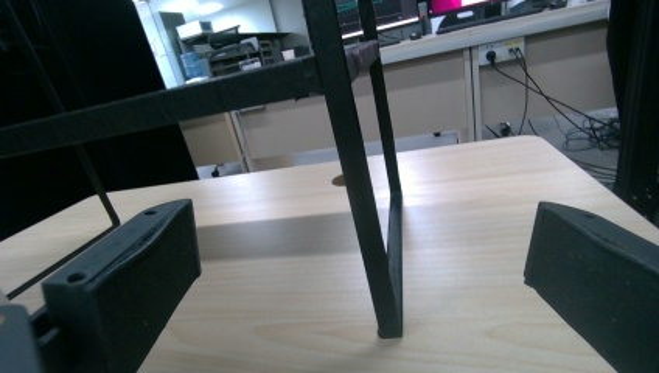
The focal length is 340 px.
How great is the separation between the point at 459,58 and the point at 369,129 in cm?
50.8

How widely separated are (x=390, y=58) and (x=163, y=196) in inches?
48.98

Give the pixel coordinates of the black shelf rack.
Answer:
(366, 233)

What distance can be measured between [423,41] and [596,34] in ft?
2.197

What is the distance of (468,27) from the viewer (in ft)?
5.152

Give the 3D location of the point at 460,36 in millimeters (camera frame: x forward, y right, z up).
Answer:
(1446, 565, 646)

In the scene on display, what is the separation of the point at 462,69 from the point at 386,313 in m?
1.526

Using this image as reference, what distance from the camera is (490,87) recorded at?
1496 millimetres

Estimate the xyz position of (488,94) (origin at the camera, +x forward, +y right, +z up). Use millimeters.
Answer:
(1507, 713, 415)

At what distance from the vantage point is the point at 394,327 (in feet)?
0.636

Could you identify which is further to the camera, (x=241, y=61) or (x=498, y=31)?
(x=241, y=61)

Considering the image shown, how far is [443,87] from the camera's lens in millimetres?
1534

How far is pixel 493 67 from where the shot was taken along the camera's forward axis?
145.6 cm

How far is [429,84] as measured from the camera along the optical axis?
60.69 inches

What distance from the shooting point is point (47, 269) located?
39.7 cm

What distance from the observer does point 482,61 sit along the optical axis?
144.5 centimetres
